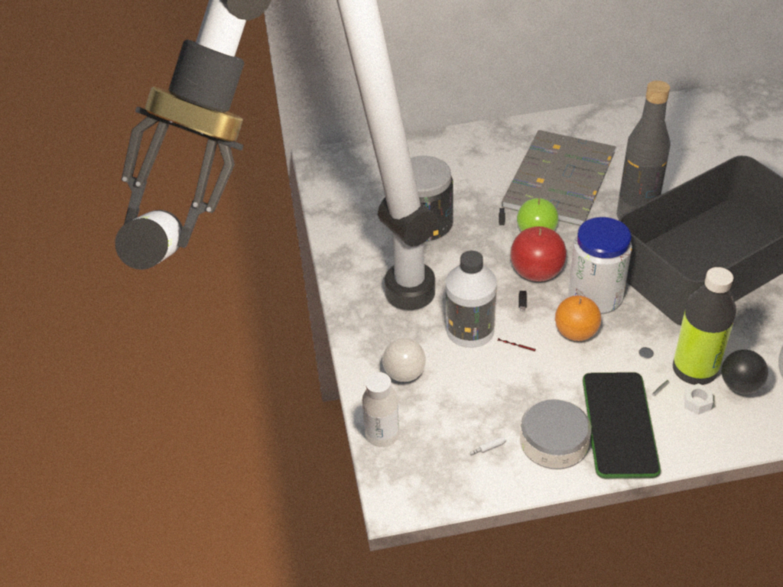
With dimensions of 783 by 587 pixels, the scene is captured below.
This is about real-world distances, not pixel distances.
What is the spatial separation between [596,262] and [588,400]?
18.3 cm

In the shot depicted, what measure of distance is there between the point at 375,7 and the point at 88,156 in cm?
191.9

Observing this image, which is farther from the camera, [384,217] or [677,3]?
[677,3]

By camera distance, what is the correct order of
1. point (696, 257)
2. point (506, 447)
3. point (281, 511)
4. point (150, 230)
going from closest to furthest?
point (150, 230) < point (506, 447) < point (696, 257) < point (281, 511)

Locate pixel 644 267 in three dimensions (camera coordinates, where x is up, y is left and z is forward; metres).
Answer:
(0.036, -0.347, 1.391)

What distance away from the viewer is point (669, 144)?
4.696 feet

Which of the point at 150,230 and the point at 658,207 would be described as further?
the point at 658,207

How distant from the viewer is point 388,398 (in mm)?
1213

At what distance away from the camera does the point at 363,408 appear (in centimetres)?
123.1

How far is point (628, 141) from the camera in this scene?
4.731 ft

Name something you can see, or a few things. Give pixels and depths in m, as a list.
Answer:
- bottle [470,302]: 1.308 m
- ball [404,359]: 1.298 m

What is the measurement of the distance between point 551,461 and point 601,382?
0.149 metres

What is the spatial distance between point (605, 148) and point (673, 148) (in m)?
0.113

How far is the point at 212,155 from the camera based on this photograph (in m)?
1.075

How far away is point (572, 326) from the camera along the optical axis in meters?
1.339

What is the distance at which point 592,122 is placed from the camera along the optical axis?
170.6 cm

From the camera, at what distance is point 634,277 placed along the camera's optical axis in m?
1.423

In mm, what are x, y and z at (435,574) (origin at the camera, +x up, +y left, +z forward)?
(-521, -82, 1888)
